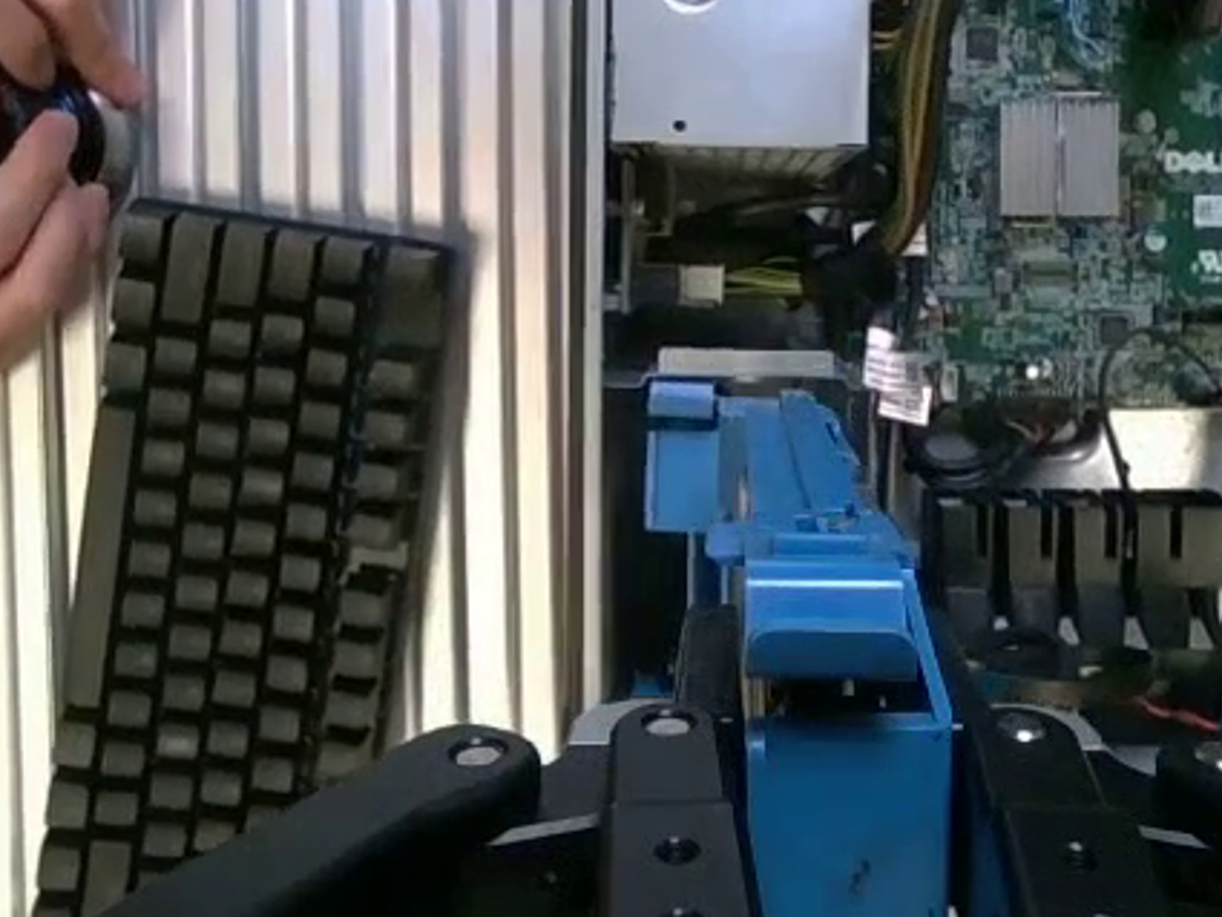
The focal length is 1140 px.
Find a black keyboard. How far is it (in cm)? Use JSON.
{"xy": [257, 475], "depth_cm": 41.4}
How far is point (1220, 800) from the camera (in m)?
0.098
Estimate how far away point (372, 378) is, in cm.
41.4
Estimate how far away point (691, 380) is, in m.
0.292
